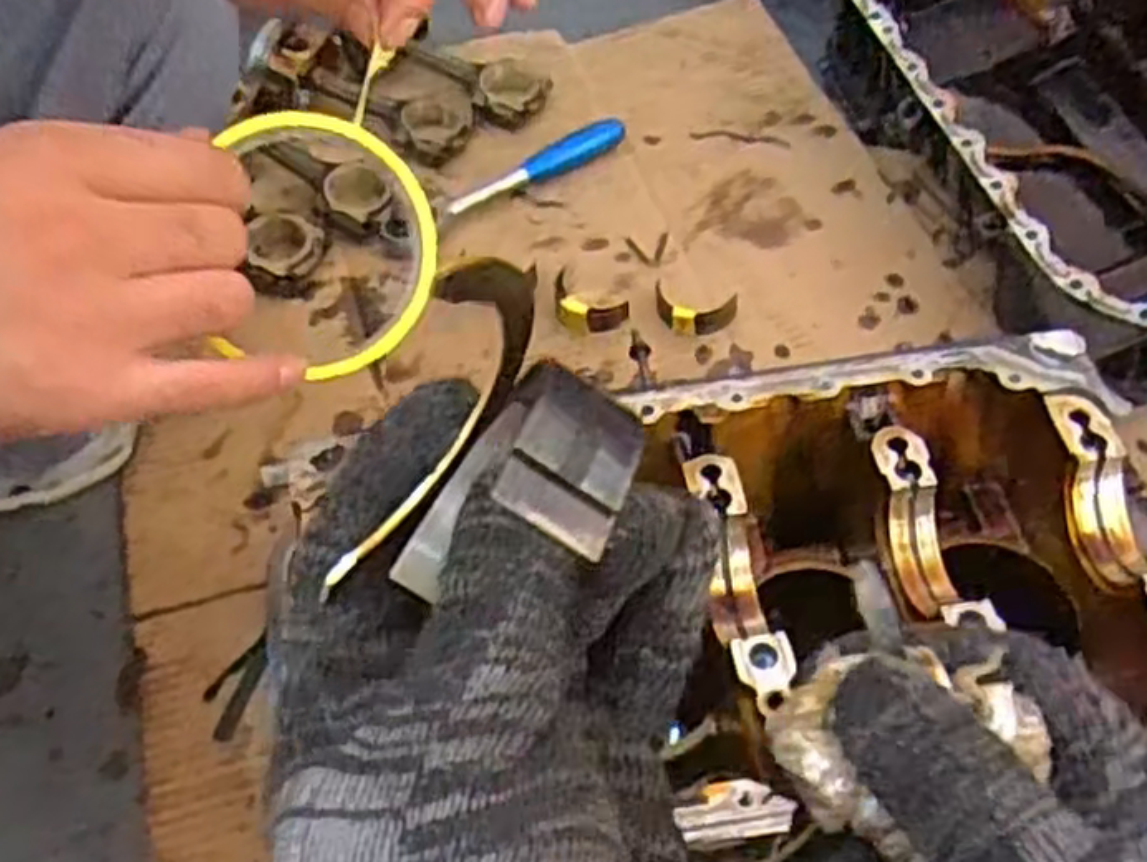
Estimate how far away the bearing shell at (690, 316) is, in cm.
88.0
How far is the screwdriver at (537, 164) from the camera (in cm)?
99.3
